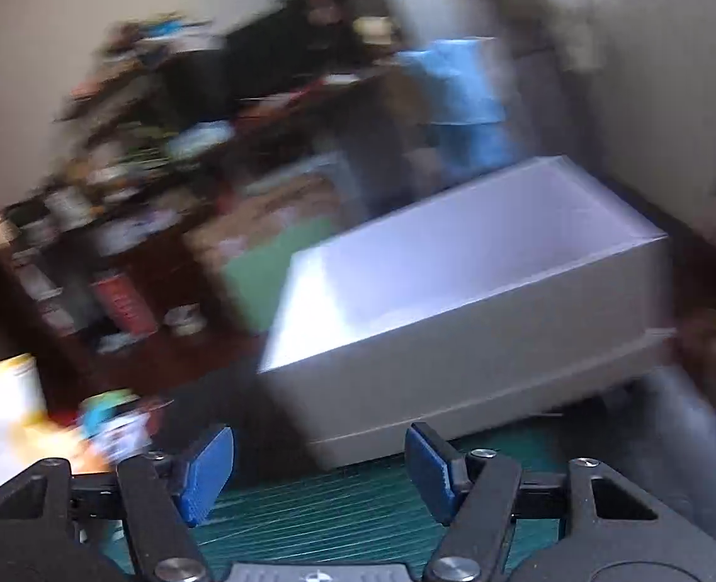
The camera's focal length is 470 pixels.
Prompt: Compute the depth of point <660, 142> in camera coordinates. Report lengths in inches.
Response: That's 44.9 in.

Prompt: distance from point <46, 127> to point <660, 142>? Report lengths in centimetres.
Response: I get 273.5 cm.

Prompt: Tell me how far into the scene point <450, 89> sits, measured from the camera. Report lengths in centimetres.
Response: About 102.6 cm.

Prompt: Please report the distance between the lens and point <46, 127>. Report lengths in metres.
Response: Roughly 2.001 m.

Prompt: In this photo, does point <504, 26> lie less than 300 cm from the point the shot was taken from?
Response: yes

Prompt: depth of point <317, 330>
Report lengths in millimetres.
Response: Its depth is about 377 mm.

